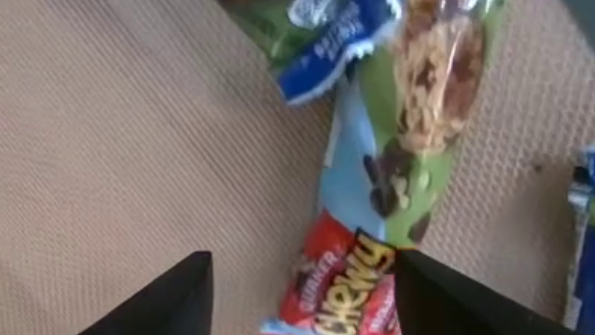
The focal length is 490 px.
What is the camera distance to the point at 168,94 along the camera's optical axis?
5.55 inches

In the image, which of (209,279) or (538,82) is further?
(538,82)

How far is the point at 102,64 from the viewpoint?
0.465 feet

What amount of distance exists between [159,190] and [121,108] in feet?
0.089

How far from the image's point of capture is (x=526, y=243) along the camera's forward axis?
0.445 feet

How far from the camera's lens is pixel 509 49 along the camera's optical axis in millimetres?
124

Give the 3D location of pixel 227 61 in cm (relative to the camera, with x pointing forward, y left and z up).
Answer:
(13.6, 1.9, 2.9)

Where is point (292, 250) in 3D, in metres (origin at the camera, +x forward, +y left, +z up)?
(0.148, 0.002, -0.025)

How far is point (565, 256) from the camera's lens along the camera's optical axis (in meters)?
0.135

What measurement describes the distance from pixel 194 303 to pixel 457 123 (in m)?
0.068

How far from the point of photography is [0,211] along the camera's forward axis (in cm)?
16.2

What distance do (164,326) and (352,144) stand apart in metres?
0.064

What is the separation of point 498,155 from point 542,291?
0.041 meters

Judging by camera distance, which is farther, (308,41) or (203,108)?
(203,108)

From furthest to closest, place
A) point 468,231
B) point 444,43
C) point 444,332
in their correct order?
point 468,231
point 444,43
point 444,332

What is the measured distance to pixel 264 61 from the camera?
13.4cm

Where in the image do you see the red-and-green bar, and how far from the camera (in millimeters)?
(348, 313), 125 millimeters

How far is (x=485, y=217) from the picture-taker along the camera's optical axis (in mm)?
136
